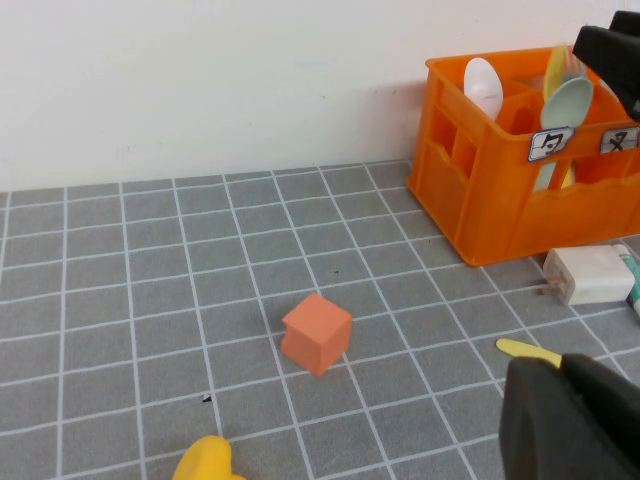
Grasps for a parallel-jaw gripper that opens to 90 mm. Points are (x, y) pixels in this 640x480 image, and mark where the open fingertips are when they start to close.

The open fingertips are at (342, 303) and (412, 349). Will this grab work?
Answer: No

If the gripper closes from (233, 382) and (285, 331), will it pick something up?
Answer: No

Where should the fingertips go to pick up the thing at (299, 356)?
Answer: [[288, 376], [357, 324]]

